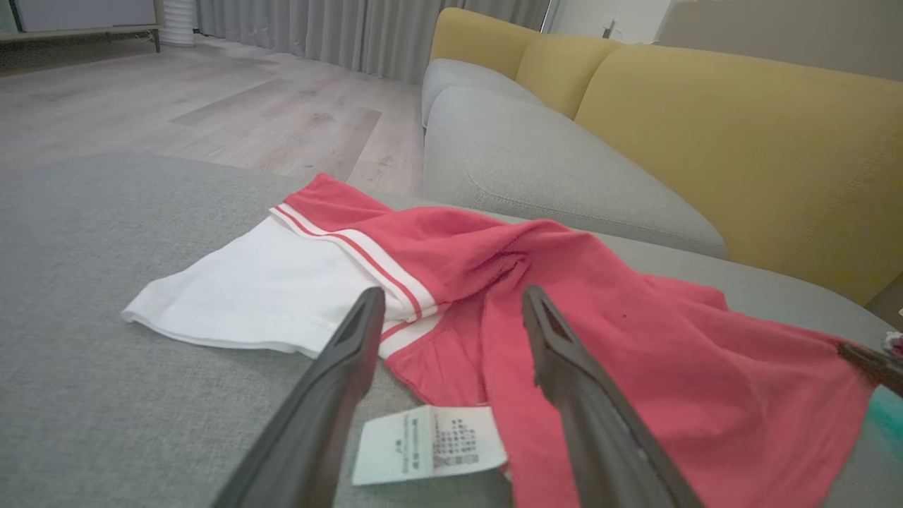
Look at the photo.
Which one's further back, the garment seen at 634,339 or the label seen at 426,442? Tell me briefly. That's the garment.
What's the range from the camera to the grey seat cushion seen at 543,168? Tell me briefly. Approximately 25 inches.
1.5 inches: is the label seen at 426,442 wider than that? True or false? false
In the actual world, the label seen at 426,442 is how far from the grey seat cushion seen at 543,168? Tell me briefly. Roughly 23 inches in a straight line.
